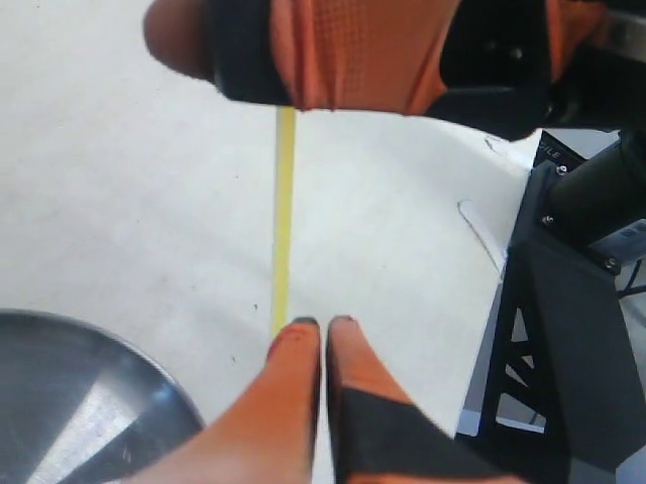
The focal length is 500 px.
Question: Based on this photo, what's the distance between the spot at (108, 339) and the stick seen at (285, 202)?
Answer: 15.4 cm

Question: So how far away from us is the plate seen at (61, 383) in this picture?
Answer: 28.0 cm

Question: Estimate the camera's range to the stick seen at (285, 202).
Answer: 37.9 cm

